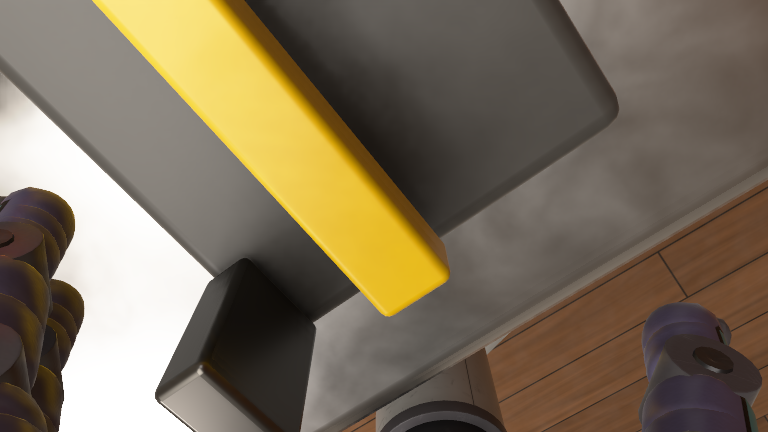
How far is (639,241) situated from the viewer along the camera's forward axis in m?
0.278

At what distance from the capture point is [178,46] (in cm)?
13.9

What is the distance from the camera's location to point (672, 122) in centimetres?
25.3

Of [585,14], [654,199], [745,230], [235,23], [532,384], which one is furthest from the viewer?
[532,384]

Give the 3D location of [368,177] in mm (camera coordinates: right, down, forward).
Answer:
(-4, -10, 154)

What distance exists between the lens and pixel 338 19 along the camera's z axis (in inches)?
6.96

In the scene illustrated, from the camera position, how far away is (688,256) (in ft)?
4.083

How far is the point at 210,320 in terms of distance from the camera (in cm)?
17.7

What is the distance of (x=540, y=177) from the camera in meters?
0.263

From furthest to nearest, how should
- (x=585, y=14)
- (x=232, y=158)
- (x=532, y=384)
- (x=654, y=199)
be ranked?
(x=532, y=384) > (x=654, y=199) > (x=585, y=14) > (x=232, y=158)

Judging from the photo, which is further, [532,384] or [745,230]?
[532,384]

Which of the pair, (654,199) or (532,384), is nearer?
(654,199)

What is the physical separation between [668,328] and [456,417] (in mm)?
578

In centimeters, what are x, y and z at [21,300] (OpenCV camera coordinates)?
(-3.9, 0.9, 6.5)

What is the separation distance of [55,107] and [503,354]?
1268 millimetres

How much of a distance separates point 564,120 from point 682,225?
0.123m

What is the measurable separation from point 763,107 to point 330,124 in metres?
0.199

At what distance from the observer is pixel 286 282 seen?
0.706ft

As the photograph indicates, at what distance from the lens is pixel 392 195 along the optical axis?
162 mm

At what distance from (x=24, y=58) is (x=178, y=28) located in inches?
2.97

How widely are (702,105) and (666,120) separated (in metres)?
0.015

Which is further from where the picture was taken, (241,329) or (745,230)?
(745,230)

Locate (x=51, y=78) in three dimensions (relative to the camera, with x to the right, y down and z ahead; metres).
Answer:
(-0.101, -0.042, 0.184)
